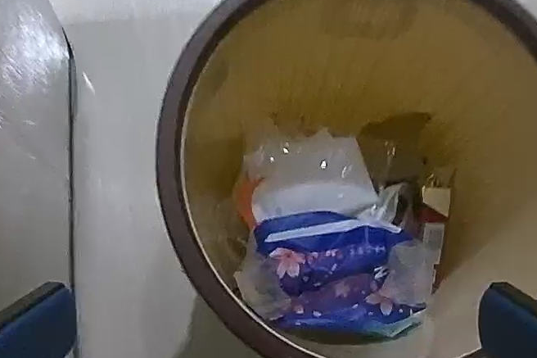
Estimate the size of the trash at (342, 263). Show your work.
Actual size ≈ 14.3 cm
Endpoints: (342, 137), (342, 332)
Size in the image = 332 - 137 = 195 px
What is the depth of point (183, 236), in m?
0.281
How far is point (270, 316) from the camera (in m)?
0.401
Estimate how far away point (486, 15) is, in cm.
34.9
